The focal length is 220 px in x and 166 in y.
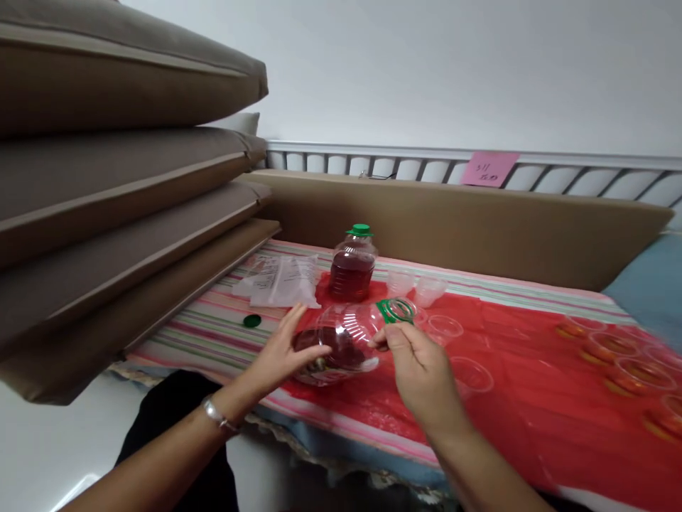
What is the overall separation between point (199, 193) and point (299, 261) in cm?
36.9

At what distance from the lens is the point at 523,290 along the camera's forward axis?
0.78 meters

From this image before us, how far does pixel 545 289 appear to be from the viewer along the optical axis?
0.82 meters

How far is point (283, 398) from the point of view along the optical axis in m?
0.39

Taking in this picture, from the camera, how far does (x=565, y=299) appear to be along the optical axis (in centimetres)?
76.3

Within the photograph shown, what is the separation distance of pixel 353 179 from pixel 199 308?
76.5cm

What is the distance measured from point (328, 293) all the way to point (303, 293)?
0.11 metres

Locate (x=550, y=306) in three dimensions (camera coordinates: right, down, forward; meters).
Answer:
(0.610, 0.194, 0.707)

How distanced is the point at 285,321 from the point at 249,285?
385 mm

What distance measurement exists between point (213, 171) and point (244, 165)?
0.434 ft

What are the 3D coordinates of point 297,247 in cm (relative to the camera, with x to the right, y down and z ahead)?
(-18.8, -4.6, 92.4)

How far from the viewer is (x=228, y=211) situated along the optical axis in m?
0.63

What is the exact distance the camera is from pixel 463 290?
72.4 centimetres

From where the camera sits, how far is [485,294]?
72.4cm

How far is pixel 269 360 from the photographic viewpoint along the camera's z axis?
0.860 feet

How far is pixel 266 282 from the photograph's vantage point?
0.65m

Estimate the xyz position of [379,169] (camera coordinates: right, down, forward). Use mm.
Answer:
(157, -474, 929)

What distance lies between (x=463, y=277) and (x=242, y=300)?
0.75 meters
